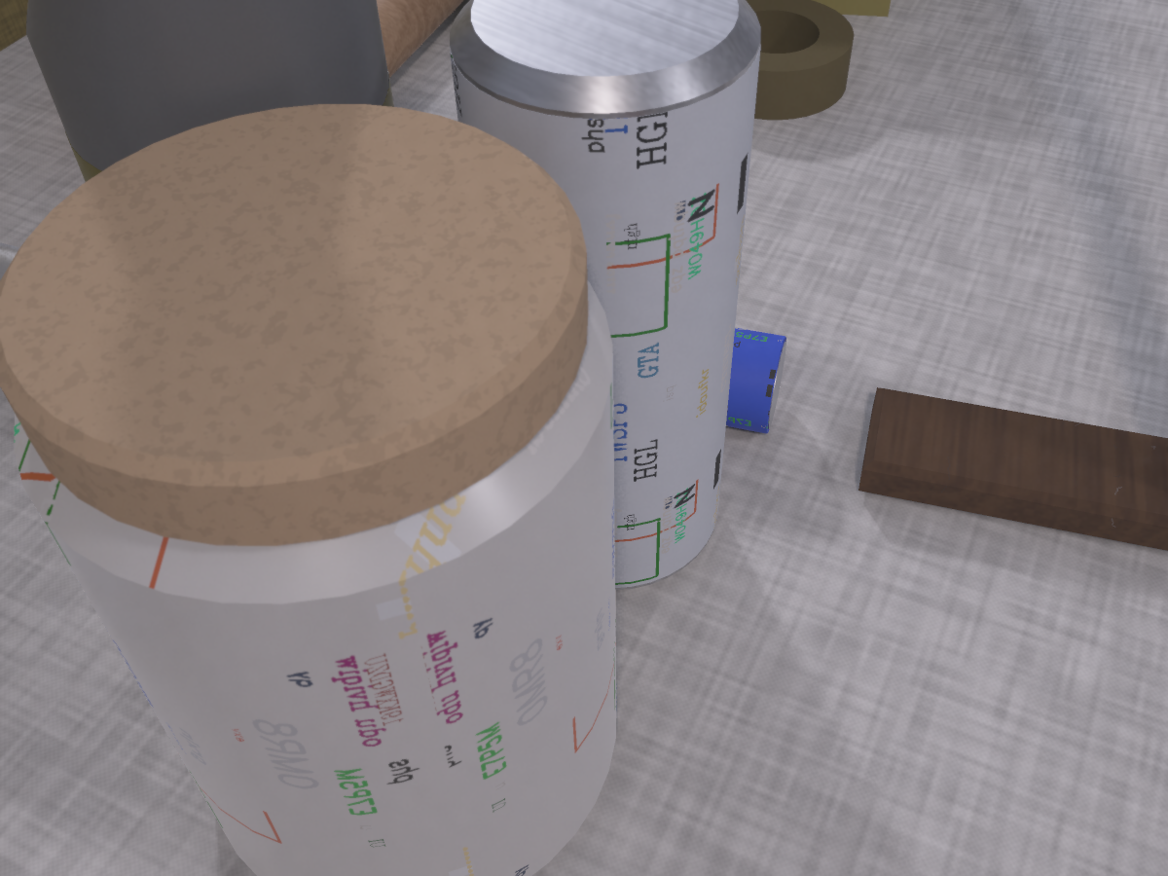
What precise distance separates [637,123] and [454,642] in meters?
0.085

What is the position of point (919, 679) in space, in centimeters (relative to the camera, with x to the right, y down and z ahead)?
(7.5, 5.4, 25.8)

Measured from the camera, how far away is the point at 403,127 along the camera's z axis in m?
0.178

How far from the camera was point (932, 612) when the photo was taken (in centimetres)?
27.0

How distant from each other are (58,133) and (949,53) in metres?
0.333

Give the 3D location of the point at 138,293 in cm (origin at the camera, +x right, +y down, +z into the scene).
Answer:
(-5.8, -1.9, 15.2)

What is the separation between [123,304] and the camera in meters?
0.151

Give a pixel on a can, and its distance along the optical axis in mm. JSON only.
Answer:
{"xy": [646, 217], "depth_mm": 195}

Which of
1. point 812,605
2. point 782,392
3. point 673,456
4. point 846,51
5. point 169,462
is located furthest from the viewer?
point 846,51

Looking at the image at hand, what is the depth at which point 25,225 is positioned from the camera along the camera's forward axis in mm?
383

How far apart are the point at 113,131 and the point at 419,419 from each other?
95mm

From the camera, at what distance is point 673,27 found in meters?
0.190

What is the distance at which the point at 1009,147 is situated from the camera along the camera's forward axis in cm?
39.9

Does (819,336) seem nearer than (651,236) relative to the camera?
No

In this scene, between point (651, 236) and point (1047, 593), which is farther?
point (1047, 593)

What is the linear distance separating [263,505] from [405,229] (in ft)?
0.153

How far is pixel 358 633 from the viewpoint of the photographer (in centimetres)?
14.9

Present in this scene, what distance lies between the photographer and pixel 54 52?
0.188 meters
